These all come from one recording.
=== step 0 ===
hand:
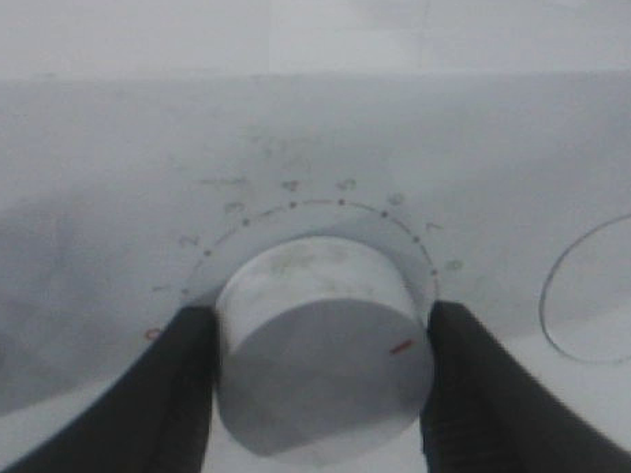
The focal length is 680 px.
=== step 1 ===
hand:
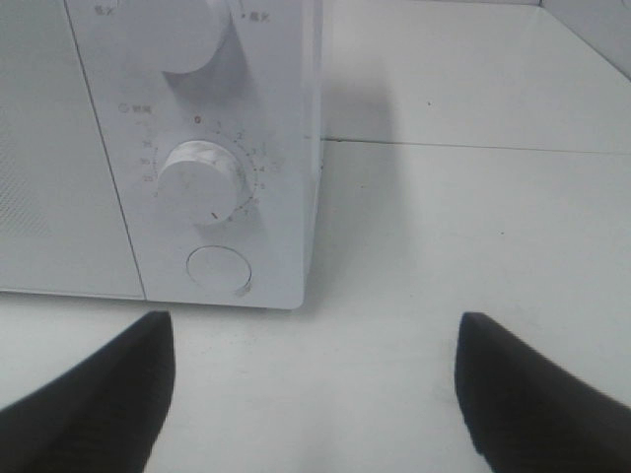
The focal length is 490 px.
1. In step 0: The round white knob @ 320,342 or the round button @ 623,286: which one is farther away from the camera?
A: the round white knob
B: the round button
B
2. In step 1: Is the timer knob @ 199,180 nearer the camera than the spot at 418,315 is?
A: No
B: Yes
B
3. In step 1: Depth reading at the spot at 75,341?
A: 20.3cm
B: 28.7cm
B
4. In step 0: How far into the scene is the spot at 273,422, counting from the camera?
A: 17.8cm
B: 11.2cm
B
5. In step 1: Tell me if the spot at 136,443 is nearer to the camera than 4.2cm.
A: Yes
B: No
B
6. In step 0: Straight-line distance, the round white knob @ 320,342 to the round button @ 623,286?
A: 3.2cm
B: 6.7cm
B
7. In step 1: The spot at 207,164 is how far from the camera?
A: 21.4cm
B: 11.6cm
A
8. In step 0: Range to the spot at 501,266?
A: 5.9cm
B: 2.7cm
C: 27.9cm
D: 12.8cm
D
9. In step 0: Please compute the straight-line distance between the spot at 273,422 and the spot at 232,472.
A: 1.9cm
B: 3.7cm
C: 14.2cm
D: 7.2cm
B
